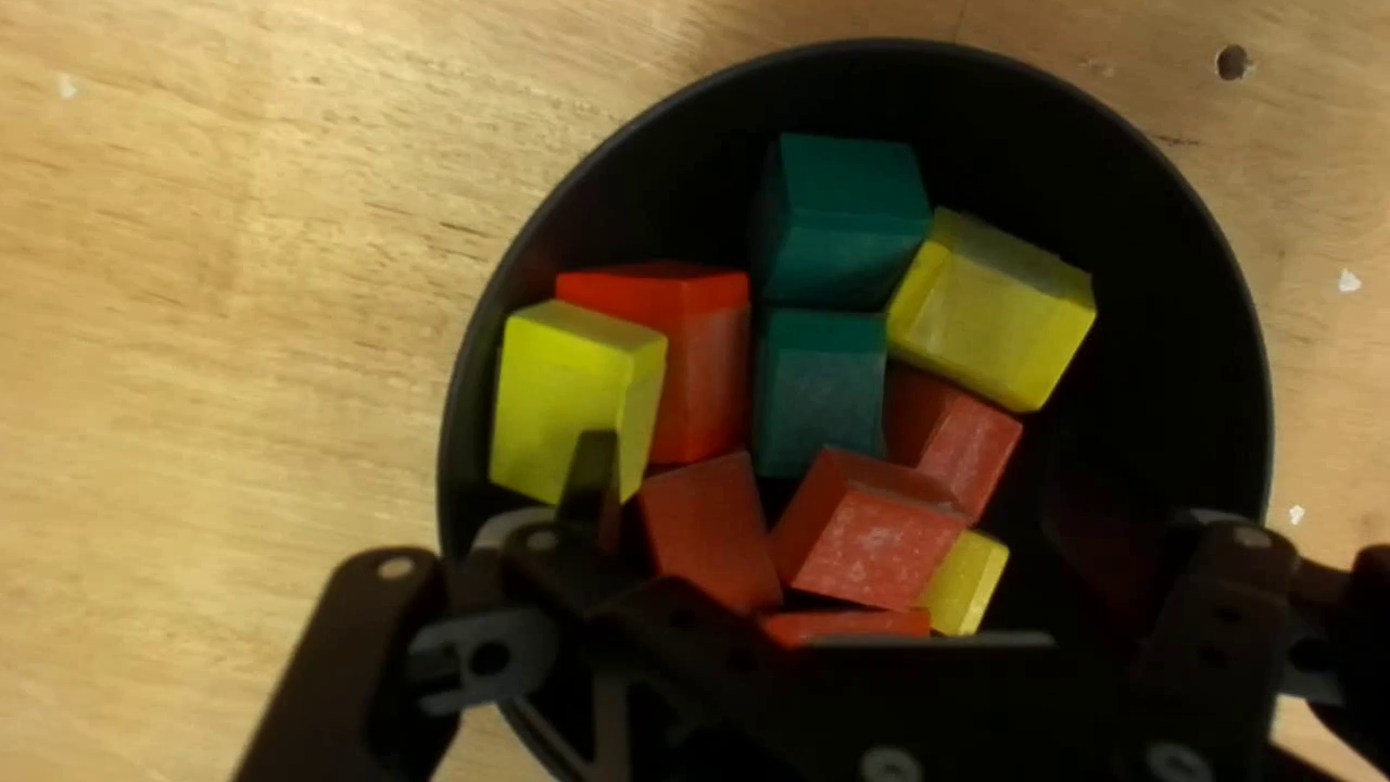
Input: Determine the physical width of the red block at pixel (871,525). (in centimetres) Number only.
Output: 3.4
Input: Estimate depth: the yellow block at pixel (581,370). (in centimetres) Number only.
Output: 15.4
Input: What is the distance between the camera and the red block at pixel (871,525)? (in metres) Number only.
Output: 0.167
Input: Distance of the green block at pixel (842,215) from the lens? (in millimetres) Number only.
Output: 169
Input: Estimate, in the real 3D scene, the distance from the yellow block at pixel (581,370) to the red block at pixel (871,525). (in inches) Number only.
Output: 2.7
